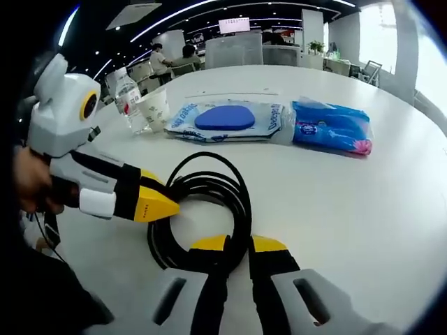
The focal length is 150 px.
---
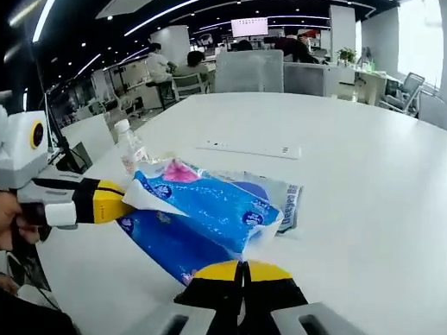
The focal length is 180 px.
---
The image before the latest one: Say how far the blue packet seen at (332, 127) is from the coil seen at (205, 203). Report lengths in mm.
212 mm
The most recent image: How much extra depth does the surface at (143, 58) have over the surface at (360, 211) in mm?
4062 mm
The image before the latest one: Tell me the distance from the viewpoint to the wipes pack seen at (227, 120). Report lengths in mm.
253 mm
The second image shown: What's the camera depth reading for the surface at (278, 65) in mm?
1004 mm
